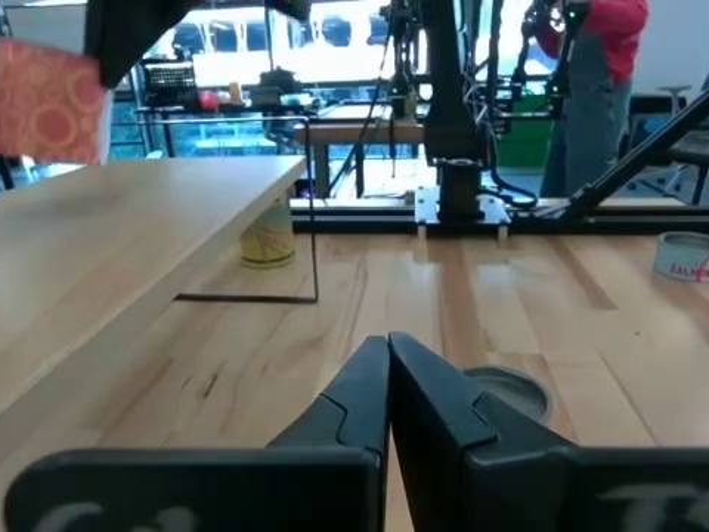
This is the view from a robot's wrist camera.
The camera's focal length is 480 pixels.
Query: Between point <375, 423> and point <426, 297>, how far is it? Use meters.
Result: 0.428 meters.
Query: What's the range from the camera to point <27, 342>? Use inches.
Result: 5.5 inches.
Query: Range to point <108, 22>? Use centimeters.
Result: 24.4 centimeters.
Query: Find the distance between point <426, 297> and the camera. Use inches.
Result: 19.2 inches.
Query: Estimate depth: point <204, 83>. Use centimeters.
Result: 356.8 centimeters.
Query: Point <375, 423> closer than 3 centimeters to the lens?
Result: No.
